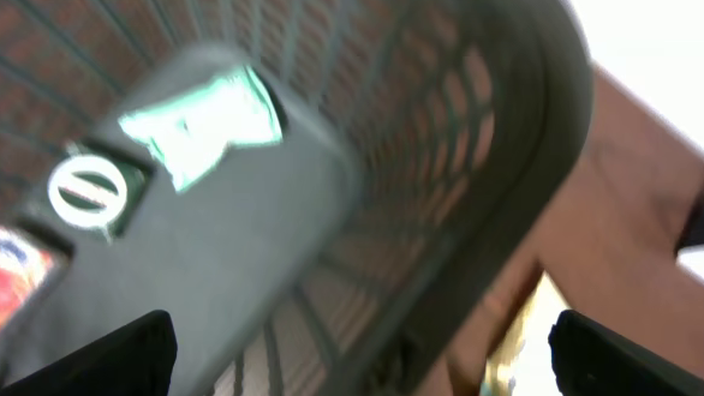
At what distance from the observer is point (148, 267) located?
0.347m

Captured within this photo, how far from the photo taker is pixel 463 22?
0.188m

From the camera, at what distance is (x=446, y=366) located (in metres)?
0.412

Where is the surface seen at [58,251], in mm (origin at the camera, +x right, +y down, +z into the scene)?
(-247, 45, 330)

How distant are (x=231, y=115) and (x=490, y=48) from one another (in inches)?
9.39

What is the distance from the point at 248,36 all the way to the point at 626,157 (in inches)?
18.42

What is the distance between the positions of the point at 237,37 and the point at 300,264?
21.8 cm

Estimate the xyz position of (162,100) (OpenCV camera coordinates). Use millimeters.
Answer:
(-177, -92, 366)

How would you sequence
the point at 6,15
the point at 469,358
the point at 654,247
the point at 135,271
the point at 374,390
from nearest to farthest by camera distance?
1. the point at 374,390
2. the point at 6,15
3. the point at 135,271
4. the point at 469,358
5. the point at 654,247

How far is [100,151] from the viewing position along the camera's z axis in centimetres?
34.8

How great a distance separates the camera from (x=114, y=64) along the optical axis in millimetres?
319

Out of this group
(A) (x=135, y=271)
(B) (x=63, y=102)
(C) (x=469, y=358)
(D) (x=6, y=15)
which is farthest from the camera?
(C) (x=469, y=358)

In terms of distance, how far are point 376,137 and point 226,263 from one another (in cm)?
17.7

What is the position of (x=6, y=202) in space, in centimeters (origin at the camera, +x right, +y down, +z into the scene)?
(-28.3, 0.3, 32.2)

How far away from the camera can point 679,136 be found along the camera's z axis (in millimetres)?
498

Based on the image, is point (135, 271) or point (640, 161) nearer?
point (135, 271)

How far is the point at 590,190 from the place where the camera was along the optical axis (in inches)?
18.39

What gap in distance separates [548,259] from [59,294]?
19.26 inches

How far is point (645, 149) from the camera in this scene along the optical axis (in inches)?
19.18

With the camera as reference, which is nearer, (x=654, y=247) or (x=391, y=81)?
(x=391, y=81)

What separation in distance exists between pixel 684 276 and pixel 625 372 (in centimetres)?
55.1

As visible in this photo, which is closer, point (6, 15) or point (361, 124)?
point (6, 15)

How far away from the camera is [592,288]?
451mm
